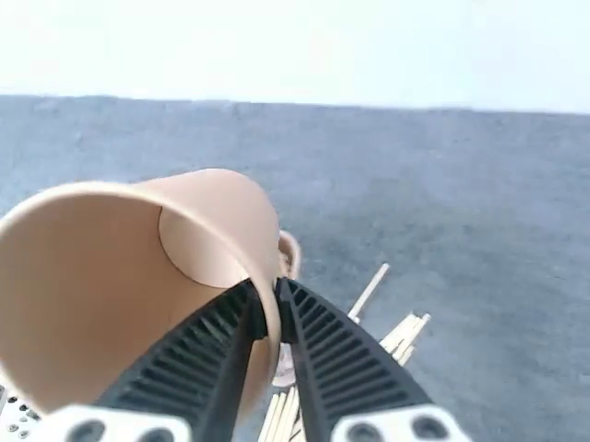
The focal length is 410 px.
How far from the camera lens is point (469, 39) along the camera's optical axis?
0.393m

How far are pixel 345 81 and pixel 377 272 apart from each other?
8.39 inches

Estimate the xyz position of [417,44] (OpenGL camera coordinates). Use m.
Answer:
(0.110, 0.172, -0.405)

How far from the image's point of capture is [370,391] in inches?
3.34

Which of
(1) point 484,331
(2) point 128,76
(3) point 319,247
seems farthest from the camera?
(2) point 128,76

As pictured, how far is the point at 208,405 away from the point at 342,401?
2.6 centimetres

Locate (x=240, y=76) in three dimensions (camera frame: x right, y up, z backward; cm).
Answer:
(-7.2, 16.3, -46.9)

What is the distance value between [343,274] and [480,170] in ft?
0.605

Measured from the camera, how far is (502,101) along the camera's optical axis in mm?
456

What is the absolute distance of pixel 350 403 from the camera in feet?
0.269

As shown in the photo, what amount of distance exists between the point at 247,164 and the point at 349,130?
122 mm

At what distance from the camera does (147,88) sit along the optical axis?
0.502m

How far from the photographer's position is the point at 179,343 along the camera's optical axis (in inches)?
3.82

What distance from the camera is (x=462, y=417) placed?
1.088 feet

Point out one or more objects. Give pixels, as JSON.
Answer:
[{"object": "paper cup", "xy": [111, 285]}]

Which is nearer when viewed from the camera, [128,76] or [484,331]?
[484,331]

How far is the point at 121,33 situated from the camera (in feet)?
1.428
